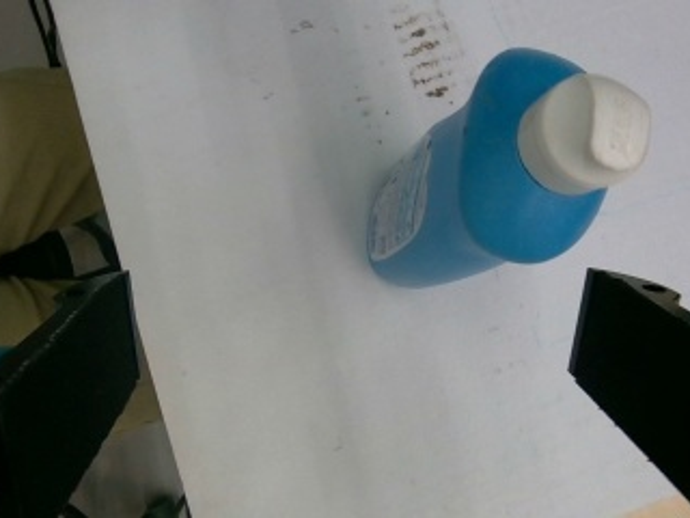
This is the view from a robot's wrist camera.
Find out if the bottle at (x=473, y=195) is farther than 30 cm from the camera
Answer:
no
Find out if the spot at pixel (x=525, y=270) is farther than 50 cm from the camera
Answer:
no
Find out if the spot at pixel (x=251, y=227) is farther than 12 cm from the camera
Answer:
yes
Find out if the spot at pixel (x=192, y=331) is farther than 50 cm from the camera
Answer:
no
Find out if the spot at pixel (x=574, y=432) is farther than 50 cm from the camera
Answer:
no
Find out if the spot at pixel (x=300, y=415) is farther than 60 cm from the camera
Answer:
no
